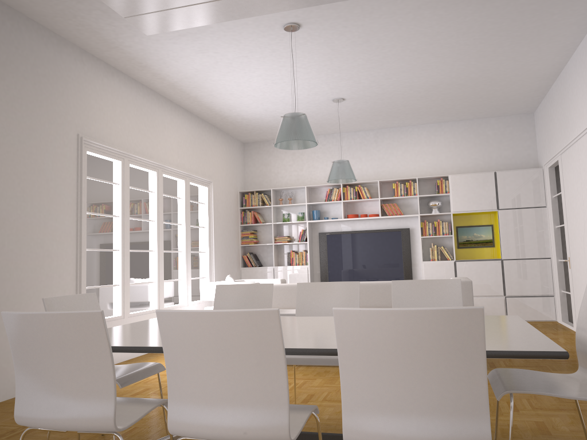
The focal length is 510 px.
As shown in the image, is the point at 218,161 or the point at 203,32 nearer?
the point at 203,32

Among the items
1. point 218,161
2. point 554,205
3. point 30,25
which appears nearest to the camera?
point 30,25

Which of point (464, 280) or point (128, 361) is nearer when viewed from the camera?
point (464, 280)

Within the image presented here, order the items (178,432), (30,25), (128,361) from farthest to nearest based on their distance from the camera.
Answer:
(128,361) → (30,25) → (178,432)

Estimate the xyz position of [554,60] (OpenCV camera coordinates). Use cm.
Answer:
(329, -188, 642)

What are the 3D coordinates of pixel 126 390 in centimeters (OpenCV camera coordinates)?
(-148, 161, 452)

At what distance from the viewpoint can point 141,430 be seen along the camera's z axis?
340cm

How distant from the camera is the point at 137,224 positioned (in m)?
6.48

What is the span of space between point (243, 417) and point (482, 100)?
7359 mm

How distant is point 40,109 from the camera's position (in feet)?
16.2

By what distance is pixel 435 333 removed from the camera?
158 centimetres

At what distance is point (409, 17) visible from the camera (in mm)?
5135

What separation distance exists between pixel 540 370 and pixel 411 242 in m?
4.45

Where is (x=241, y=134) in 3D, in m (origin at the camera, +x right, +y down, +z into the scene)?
(-0.97, -1.40, 9.51)

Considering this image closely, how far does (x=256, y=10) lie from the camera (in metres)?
4.53

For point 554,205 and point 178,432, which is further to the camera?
point 554,205

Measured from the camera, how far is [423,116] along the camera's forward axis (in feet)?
28.7

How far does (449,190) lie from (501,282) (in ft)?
5.66

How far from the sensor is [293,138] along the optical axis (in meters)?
4.89

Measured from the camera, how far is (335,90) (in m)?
7.24

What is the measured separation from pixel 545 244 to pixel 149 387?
6.55 metres

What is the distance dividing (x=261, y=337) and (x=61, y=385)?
872 mm

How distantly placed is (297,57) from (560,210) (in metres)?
4.93
